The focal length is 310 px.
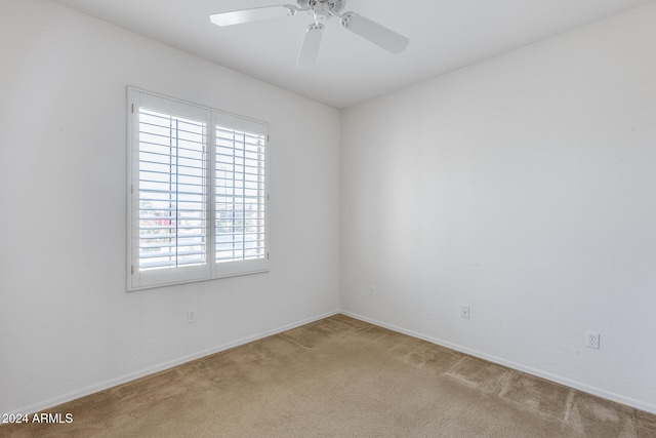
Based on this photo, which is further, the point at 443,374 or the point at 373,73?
the point at 373,73

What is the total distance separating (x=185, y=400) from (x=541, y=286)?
9.58 feet

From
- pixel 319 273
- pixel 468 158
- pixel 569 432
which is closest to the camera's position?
pixel 569 432

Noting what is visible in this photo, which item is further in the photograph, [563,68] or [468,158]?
[468,158]

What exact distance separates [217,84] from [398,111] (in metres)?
1.97

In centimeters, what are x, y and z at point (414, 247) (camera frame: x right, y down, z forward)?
(96, 32, 343)

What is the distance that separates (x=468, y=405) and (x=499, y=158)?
6.71 ft

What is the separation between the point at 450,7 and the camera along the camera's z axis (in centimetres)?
215

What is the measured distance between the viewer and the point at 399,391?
2.35m

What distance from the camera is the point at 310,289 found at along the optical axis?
3.89 meters

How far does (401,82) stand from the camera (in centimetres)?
336

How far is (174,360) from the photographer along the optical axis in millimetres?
2719

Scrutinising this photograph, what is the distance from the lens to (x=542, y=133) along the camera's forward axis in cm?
255

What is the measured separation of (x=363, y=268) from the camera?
13.1ft

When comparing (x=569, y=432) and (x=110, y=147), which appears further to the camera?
(x=110, y=147)

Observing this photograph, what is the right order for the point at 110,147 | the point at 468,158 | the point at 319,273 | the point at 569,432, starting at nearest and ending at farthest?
the point at 569,432
the point at 110,147
the point at 468,158
the point at 319,273

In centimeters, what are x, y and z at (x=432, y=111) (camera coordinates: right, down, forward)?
(110, -114, 327)

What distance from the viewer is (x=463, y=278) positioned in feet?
9.97

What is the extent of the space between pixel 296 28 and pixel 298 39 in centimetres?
16

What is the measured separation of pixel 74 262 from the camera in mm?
2227

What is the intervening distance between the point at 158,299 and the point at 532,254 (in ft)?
10.5

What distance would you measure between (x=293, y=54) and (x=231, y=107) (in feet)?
2.65

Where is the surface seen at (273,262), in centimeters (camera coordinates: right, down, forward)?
(-62, 48, 347)
